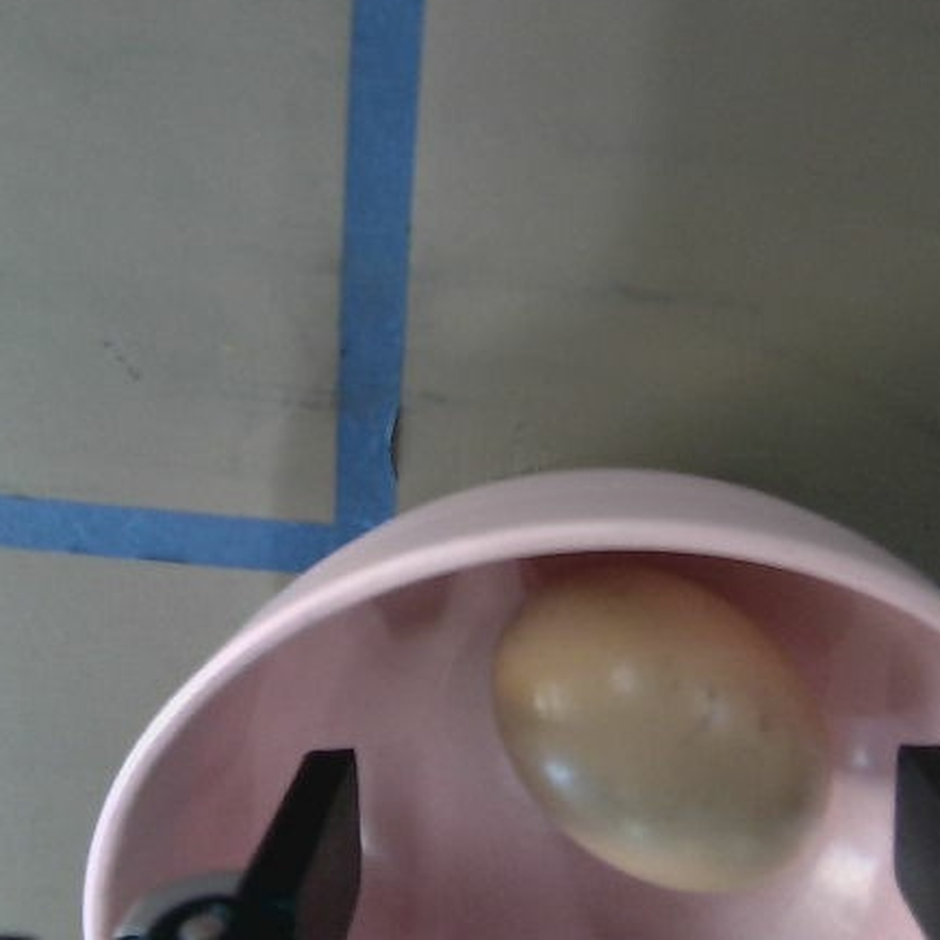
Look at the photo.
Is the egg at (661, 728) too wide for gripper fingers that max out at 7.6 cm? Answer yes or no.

No

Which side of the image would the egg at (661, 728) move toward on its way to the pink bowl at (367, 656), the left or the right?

Left

